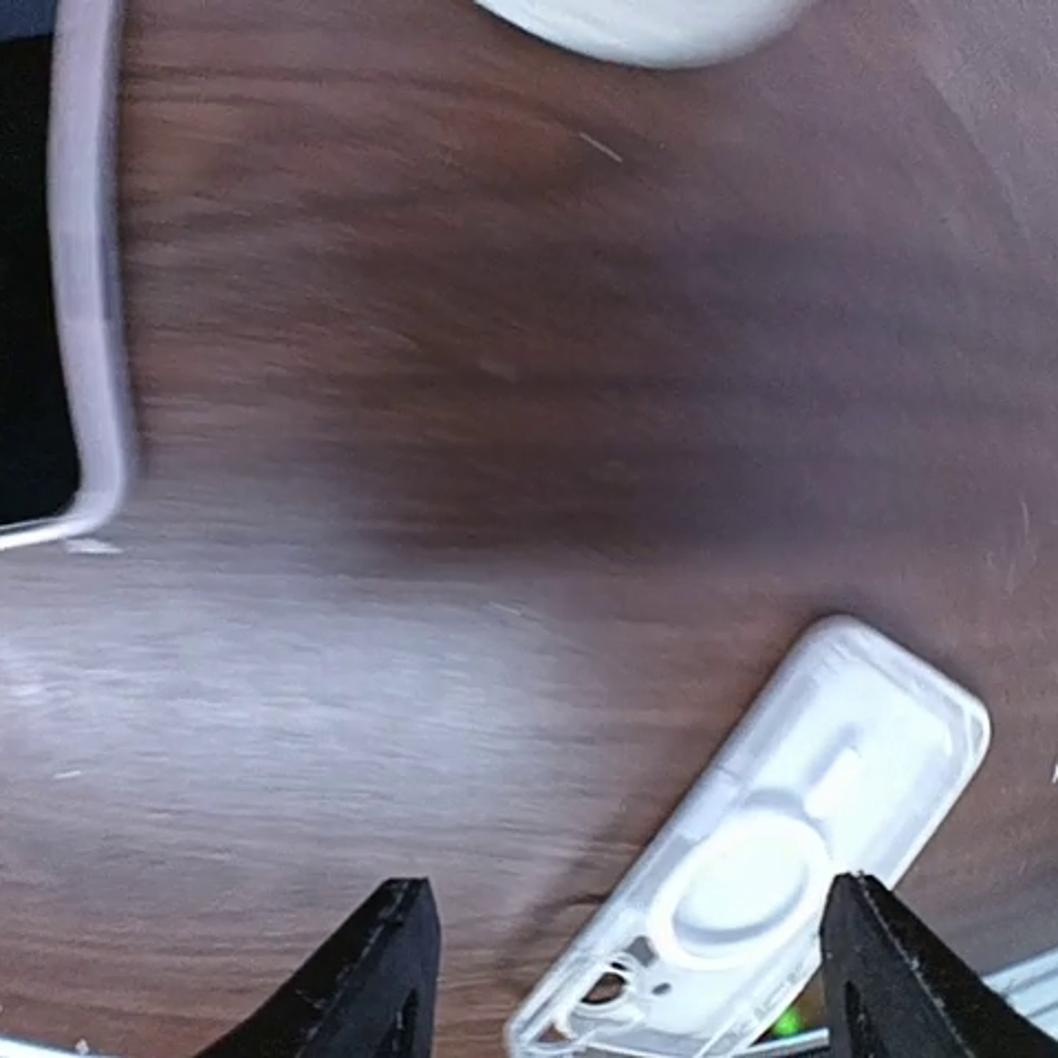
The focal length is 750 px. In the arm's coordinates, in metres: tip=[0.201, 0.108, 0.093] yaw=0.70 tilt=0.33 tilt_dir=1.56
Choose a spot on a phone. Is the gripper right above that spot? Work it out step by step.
Phone: pixel (14, 375)
Spot straight below the gripper: (545, 690)
Offset right in the image: about -0.119 m
Offset up in the image: about 0.083 m
Image right, in the arm's axes = (cos(yaw), sin(yaw)) = (cos(0.70), sin(0.70)) = (0.765, 0.644)
Image up, in the arm's axes = (-sin(yaw), cos(yaw)) = (-0.644, 0.765)
Move = offset right * image right + offset up * image up = -0.119 * (0.765, 0.644) + 0.083 * (-0.644, 0.765) = (-0.144, -0.013) m
Goal = tip + move = (0.201, 0.108) + (-0.144, -0.013) = (0.057, 0.095) m
Distance to move = sqrt((-0.144)^2 + (-0.013)^2) = 0.145 m
Lined up (within 0.02 m)? 0.145 >= 0.02, so no
